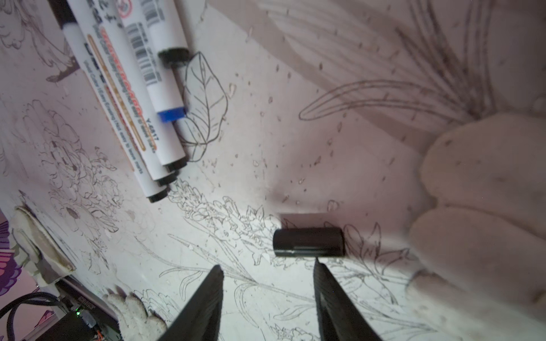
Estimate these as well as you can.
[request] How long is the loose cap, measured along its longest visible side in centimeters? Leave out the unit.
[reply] 3.6
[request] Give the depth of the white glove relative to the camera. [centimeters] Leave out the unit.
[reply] 6.6
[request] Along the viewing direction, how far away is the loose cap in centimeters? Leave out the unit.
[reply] 9.5
